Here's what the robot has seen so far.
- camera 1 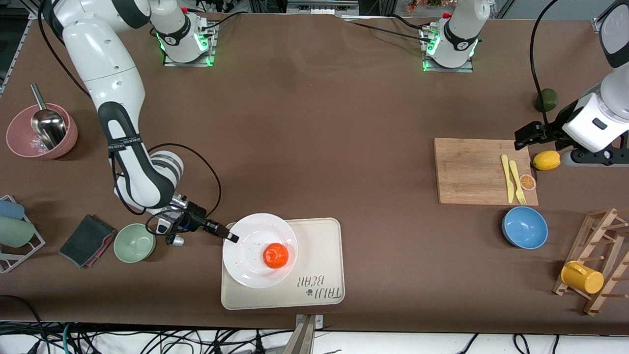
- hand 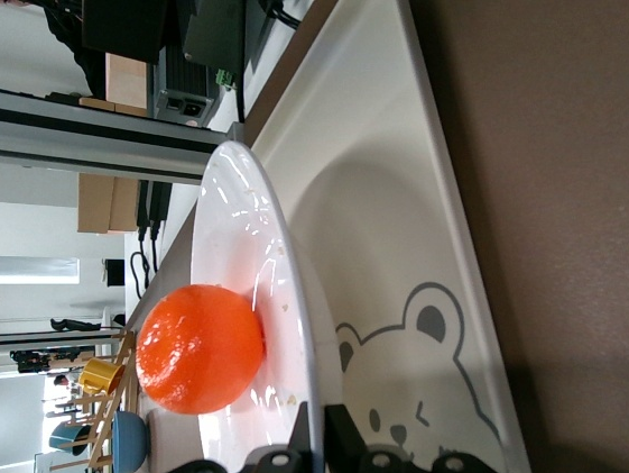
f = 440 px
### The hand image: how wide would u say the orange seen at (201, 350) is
7.1 centimeters

